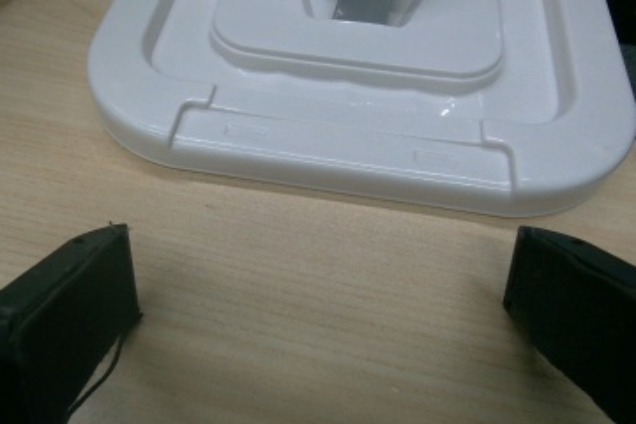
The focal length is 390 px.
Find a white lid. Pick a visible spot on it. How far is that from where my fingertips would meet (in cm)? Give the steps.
Where the fingertips would meet: at (316, 234), depth ≈ 11.2 cm
White lid: at (371, 98), depth ≈ 12.0 cm
Ahead = object depth - fingertip depth = 12.0 - 11.2 = 0.8 cm
Right of the fingertips ≈ 1.8 cm
Down from the fingertips ≈ -4.2 cm
Distance = √(ahead² + right² + down²) = √(0.8² + 1.8² + (-4.2)²) = 4.6 cm
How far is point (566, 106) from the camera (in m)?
0.113
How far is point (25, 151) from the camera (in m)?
0.118
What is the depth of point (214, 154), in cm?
10.6
